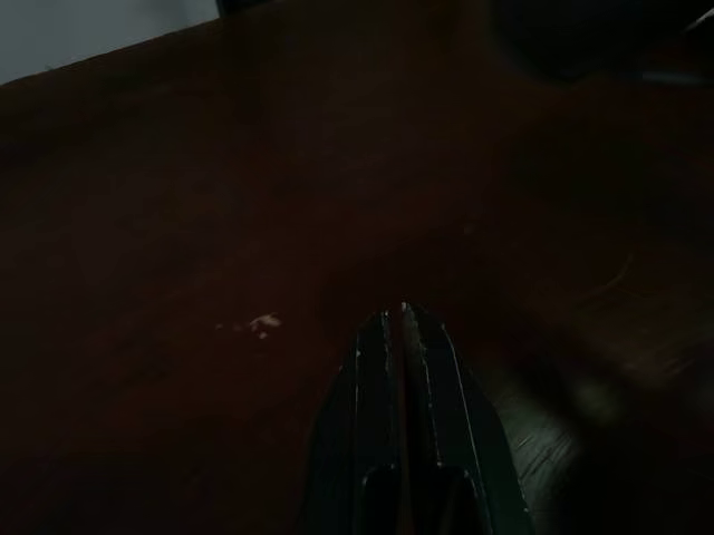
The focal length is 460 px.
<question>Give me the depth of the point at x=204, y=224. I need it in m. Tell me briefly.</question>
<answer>Somewhere near 0.272 metres.</answer>
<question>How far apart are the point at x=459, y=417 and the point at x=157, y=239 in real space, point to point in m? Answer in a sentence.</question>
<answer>It's about 0.241 metres.</answer>
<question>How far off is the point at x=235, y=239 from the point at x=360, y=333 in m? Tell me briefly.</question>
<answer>Estimated: 0.189 metres.</answer>
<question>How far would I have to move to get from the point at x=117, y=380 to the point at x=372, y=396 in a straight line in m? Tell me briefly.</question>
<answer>Approximately 0.185 metres.</answer>
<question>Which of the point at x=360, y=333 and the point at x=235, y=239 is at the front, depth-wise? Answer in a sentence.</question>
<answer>That would be the point at x=360, y=333.</answer>
